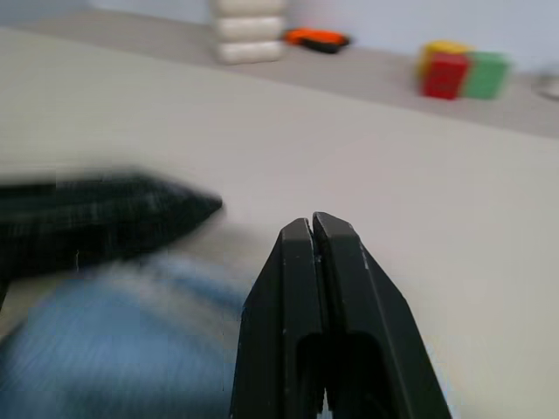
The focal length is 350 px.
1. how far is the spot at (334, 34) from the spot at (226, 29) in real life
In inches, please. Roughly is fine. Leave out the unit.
7
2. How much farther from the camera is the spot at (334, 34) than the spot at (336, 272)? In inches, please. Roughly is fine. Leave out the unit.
18
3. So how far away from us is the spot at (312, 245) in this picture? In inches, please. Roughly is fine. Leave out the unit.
3
